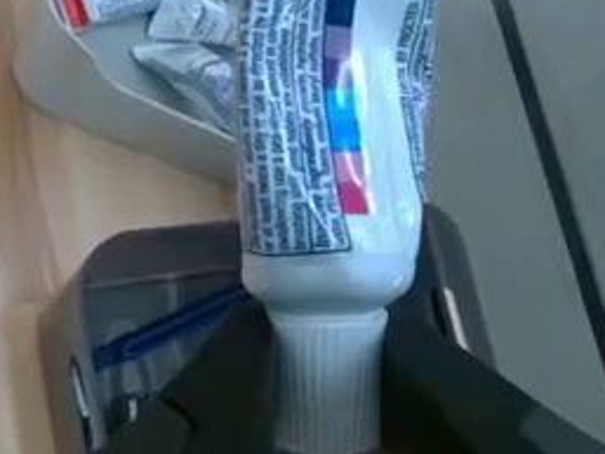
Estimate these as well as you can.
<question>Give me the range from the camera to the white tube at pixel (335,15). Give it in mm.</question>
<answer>96 mm from the camera.</answer>
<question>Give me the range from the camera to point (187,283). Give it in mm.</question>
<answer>378 mm from the camera.</answer>
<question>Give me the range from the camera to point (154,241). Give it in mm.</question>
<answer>295 mm from the camera.</answer>
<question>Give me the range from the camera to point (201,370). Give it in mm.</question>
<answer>83 mm from the camera.</answer>
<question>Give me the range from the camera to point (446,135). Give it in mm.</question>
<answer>1857 mm from the camera.</answer>
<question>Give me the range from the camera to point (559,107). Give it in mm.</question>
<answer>2150 mm from the camera.</answer>
